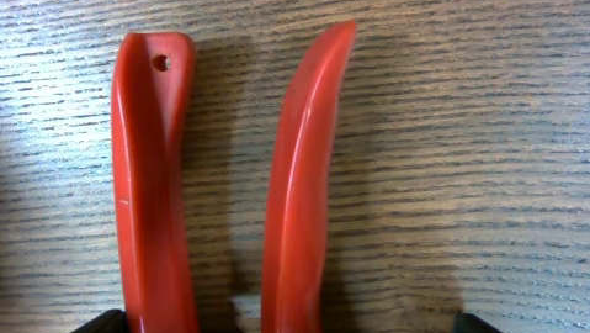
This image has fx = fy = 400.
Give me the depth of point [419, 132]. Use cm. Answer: 9.0
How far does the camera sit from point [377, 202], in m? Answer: 0.094
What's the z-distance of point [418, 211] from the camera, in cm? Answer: 9.3
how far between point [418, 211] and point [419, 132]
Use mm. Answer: 18
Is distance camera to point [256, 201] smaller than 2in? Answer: nope
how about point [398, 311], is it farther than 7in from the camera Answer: nope
